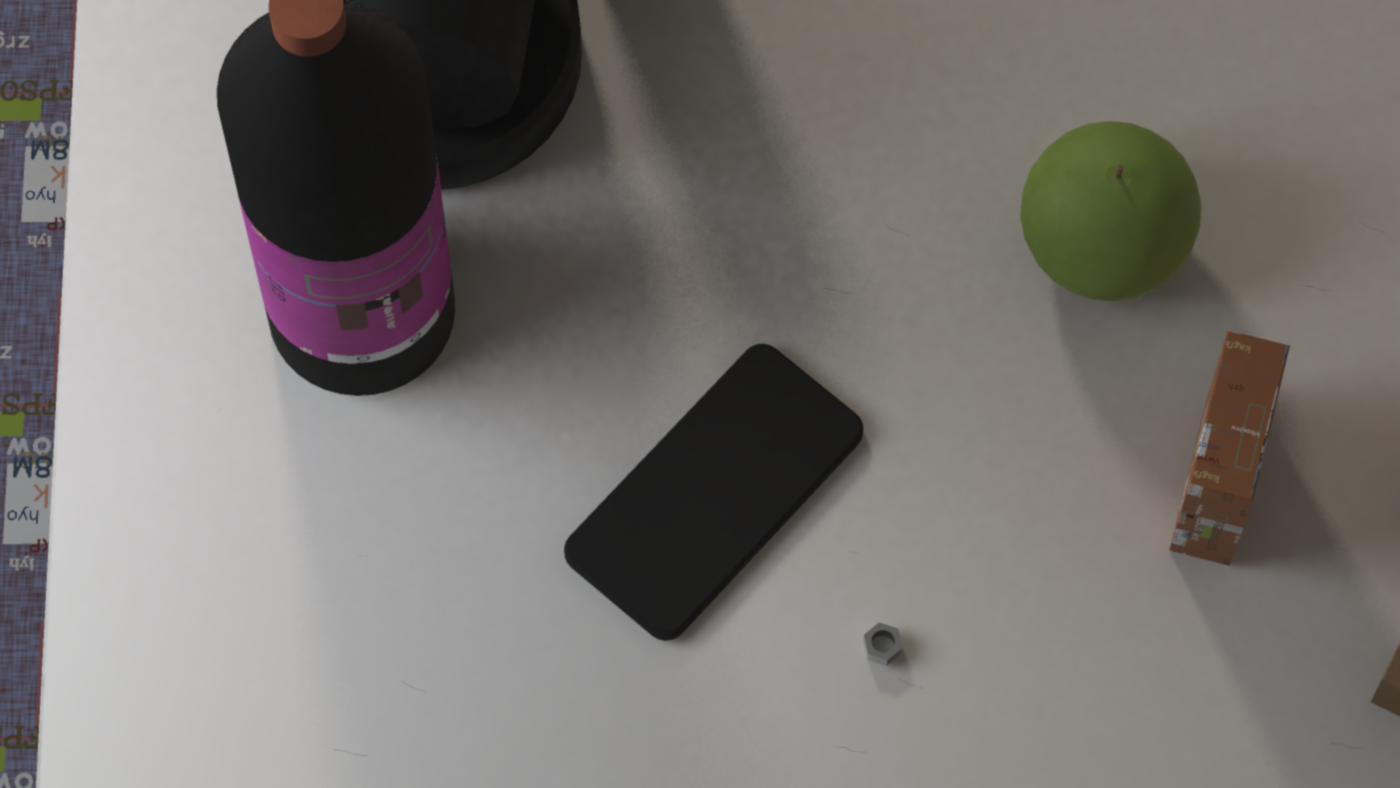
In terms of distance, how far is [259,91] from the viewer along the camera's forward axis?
5.688 feet

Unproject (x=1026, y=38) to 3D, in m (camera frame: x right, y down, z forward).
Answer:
(0.157, -0.171, 2.038)

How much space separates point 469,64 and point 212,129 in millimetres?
179

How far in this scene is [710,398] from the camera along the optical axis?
1.959 meters

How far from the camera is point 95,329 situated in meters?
1.980

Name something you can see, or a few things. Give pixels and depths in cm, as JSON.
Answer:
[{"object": "bottle", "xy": [340, 192], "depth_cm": 176.0}, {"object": "nut", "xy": [888, 633], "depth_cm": 191.9}]

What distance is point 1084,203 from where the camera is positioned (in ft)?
6.315

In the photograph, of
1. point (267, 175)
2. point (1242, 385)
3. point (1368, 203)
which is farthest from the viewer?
point (1368, 203)

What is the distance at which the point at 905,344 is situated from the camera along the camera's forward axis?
197.8cm

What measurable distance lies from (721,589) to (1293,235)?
12.77 inches

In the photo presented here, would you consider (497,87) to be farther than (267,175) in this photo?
Yes

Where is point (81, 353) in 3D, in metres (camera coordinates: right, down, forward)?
(-0.289, -0.019, 1.976)

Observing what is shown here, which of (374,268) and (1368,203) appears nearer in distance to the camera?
(374,268)

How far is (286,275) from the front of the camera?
1853 mm

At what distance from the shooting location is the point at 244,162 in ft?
5.780

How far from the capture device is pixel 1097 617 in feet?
6.326

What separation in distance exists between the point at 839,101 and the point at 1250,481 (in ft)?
0.981

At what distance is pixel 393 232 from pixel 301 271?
50mm
